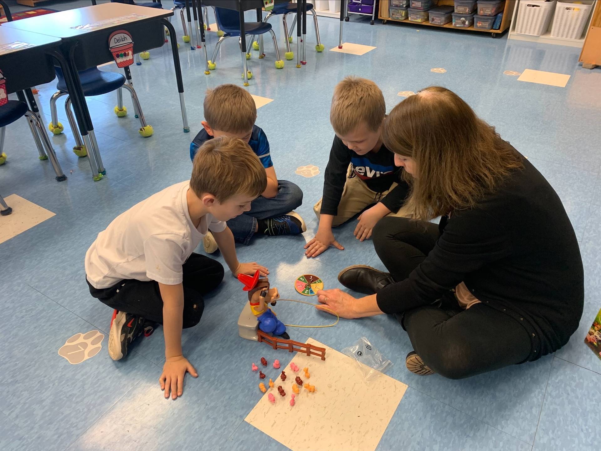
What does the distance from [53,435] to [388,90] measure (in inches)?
99.5

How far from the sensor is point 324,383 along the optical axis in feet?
3.38

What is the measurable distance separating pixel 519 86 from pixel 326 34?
199 centimetres

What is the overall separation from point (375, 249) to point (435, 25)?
3638 mm

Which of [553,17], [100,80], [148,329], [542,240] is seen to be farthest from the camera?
[553,17]

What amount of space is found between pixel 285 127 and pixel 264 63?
1.31 meters

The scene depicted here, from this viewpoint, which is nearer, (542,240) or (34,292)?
(542,240)

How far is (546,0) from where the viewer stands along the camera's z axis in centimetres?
356

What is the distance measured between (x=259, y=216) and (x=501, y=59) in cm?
282

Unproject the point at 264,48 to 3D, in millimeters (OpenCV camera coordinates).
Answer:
(-320, -1549, 3711)

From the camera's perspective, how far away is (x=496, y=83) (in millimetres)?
2863

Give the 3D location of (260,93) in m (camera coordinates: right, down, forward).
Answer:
(-0.26, -0.87, 2.79)

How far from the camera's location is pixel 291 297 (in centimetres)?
127

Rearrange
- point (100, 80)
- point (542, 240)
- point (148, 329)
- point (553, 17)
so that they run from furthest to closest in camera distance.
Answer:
1. point (553, 17)
2. point (100, 80)
3. point (148, 329)
4. point (542, 240)

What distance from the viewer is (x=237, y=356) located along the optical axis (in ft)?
3.61

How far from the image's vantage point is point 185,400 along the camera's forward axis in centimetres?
100

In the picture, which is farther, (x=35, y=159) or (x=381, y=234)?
(x=35, y=159)

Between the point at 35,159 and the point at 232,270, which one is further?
the point at 35,159

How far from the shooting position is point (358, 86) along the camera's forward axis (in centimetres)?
122

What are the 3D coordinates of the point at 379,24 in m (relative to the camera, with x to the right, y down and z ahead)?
(0.82, -2.08, 4.39)

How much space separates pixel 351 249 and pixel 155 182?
3.05ft

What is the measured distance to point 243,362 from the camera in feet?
3.56

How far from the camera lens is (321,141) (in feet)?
7.11
